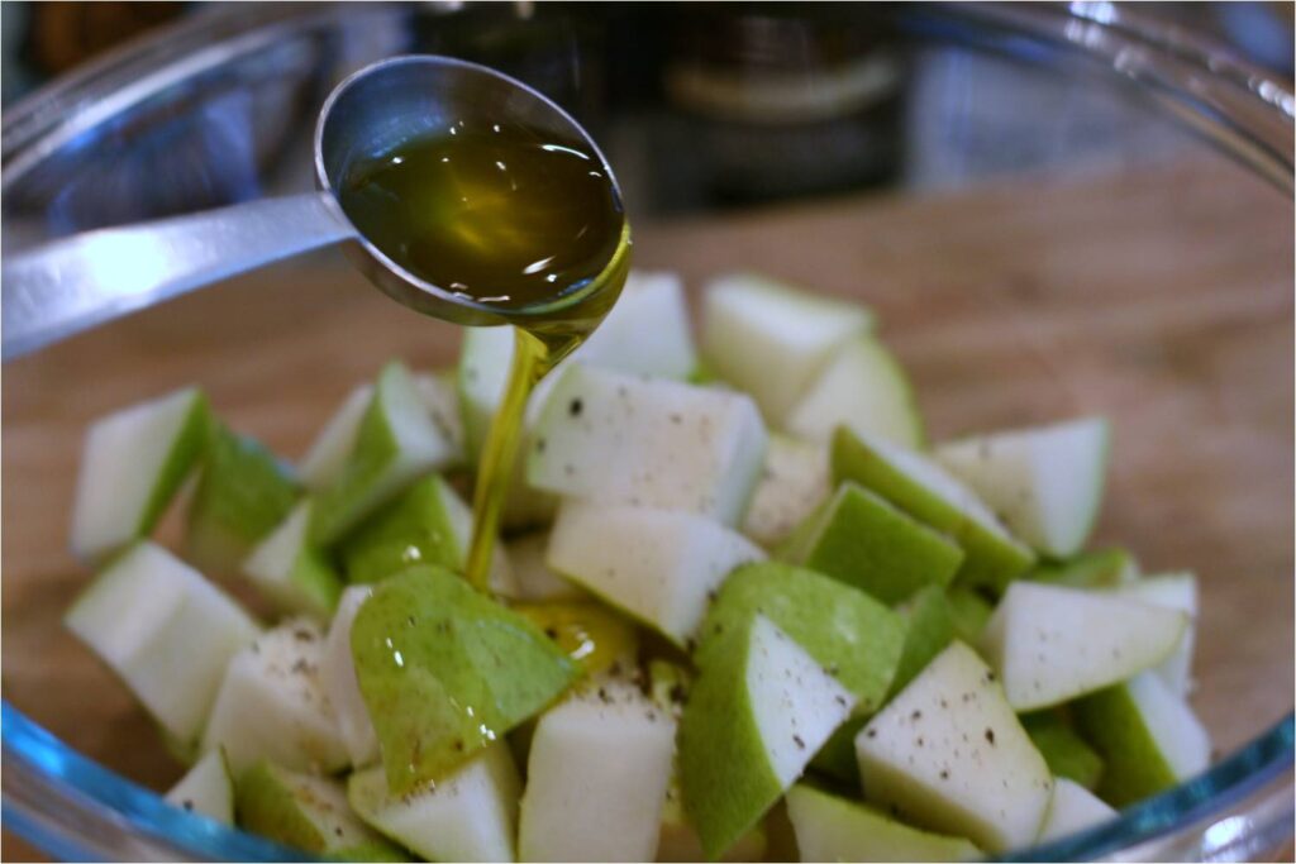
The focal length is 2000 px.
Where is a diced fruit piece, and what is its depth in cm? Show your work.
Position in the image: (647, 443)
Edges: (535, 428), (763, 459)
Apparent span = sqrt((763 - 535)^2 + (459 - 428)^2) = 230 px
True span: about 3.0 cm
Depth = focal length * true span / apparent span = 2000 * 3.0 / 230 = 26.1 cm
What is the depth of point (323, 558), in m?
0.272
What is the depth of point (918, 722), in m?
0.237
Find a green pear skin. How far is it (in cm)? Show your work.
Position in the image: (447, 672)
Edges: (357, 676), (577, 669)
Apparent span = sqrt((577 - 357)^2 + (676 - 669)^2) = 220 px
True span: about 2.5 cm
Depth = focal length * true span / apparent span = 2000 * 2.5 / 220 = 22.7 cm
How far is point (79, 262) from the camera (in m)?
0.201
